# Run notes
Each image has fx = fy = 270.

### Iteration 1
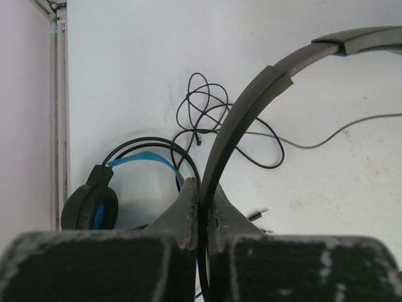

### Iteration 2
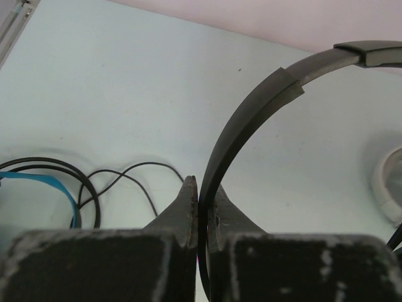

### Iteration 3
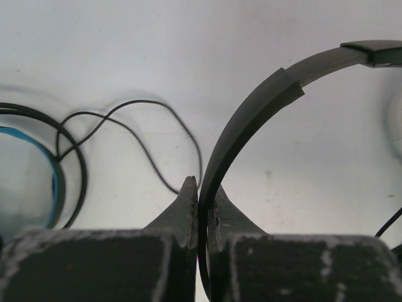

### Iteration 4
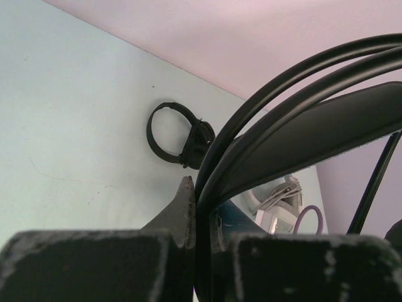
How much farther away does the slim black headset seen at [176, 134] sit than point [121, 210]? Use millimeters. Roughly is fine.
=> I'd say 151 millimetres.
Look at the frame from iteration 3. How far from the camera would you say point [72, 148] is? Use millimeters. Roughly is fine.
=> Looks like 352 millimetres.
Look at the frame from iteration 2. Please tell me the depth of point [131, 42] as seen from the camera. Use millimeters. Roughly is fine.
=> 560 millimetres.
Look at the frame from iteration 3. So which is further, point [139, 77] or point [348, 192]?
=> Probably point [348, 192].
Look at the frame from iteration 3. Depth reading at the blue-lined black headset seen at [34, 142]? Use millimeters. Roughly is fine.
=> 301 millimetres from the camera.
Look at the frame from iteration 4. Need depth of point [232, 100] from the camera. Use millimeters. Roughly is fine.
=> Looks like 866 millimetres.
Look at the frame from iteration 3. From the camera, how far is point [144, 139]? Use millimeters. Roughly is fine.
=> I'd say 375 millimetres.
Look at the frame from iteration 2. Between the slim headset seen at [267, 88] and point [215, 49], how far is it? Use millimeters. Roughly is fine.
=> My estimate is 539 millimetres.
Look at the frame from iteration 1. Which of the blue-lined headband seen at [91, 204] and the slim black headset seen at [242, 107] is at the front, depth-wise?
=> The slim black headset, I think.
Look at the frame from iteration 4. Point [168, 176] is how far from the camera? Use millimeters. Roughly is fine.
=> Close to 623 millimetres.
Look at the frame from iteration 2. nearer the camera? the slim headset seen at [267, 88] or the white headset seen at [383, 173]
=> The slim headset is nearer the lens.
